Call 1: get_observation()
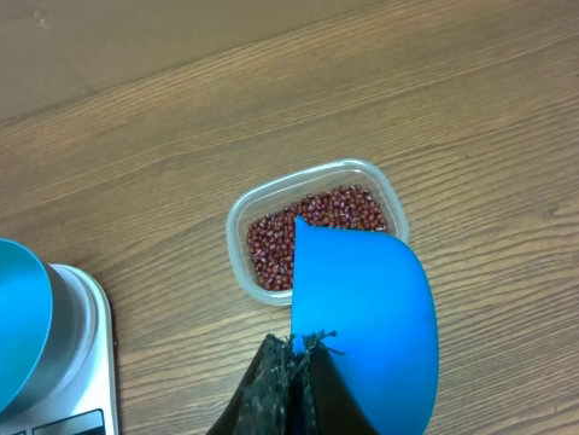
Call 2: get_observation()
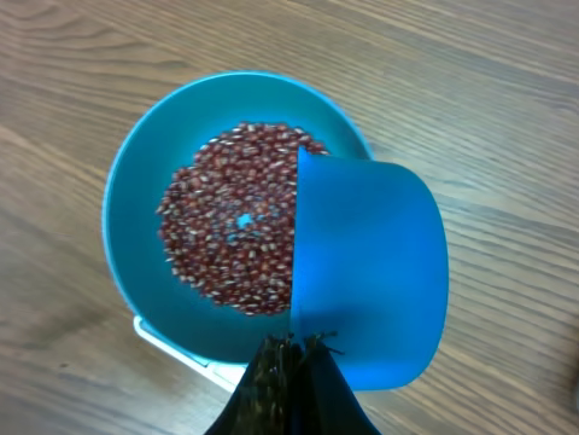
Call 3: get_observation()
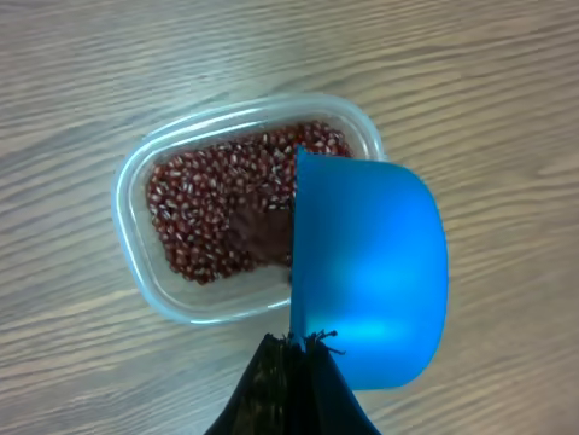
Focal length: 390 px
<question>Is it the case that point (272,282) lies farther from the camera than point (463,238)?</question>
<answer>No.</answer>
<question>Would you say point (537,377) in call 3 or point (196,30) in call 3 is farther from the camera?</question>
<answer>Point (537,377) in call 3 lies farther out.</answer>
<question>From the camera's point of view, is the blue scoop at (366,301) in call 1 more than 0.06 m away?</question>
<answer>Yes.</answer>
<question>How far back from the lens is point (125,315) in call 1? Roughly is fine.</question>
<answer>I'd say 0.42 m.</answer>
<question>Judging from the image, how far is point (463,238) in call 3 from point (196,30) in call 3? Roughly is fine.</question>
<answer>Straight line: 0.27 m.</answer>
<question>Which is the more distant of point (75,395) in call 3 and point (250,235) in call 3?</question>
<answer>Point (75,395) in call 3, I'd say.</answer>
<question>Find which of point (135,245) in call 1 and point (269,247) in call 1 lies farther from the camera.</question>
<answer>It's point (135,245) in call 1.</answer>
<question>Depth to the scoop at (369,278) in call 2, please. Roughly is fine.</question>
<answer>0.10 m, roughly.</answer>
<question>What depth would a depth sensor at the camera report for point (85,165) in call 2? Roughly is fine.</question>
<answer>About 0.36 m from the camera.</answer>
